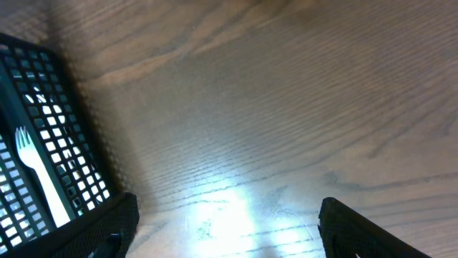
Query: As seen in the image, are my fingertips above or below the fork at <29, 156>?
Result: below
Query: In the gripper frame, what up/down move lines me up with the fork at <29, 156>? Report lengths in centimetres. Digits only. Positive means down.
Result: 8.1
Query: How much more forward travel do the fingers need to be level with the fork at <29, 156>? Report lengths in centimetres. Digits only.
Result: 17.3
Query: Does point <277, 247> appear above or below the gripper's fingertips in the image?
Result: below
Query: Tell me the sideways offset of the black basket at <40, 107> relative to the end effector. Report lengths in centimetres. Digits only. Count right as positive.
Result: -18.4
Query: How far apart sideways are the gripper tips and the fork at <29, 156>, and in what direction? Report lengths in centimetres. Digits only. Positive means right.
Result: -24.8
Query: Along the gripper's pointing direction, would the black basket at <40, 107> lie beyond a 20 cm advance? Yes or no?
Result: no
